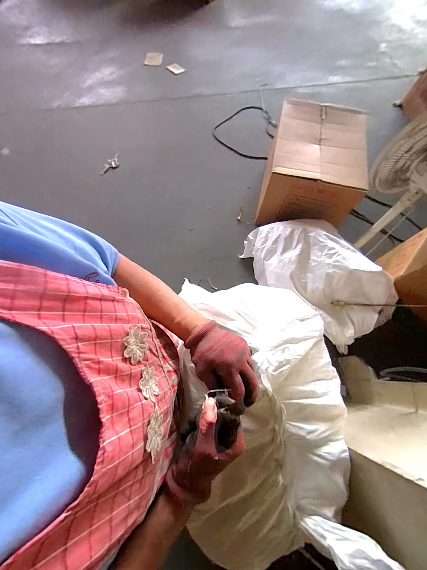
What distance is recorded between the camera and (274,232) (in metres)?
1.124

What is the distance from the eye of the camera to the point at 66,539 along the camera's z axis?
153 mm

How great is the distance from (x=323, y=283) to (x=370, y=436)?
1.846 feet

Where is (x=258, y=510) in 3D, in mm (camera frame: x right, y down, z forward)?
(72, 360, 346)

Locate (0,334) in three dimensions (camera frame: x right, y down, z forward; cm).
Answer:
(-14.4, 3.3, 14.7)

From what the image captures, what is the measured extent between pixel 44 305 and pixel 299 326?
0.387 metres

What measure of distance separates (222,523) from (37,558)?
325mm

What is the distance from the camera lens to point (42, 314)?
6.86 inches

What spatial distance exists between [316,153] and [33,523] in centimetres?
144.7

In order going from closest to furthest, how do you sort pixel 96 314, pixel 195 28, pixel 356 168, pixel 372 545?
pixel 96 314 → pixel 372 545 → pixel 356 168 → pixel 195 28

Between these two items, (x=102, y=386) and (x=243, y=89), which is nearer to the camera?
(x=102, y=386)

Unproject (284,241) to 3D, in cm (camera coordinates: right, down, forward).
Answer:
(35.5, -21.8, 107.8)

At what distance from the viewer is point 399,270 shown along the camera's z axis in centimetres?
95.1

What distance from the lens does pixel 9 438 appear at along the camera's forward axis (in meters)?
0.138

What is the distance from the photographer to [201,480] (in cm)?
24.4

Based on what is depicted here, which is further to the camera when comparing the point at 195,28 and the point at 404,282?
the point at 195,28

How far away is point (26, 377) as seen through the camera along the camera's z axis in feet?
0.496

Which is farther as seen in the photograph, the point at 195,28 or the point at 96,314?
the point at 195,28

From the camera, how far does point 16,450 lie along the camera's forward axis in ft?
0.461

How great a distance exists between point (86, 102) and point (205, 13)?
4.032 ft

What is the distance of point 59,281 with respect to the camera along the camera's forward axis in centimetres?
18.6

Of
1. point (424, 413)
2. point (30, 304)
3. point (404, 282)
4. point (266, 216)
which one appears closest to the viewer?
point (30, 304)

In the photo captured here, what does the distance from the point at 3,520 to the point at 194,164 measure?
2043 millimetres
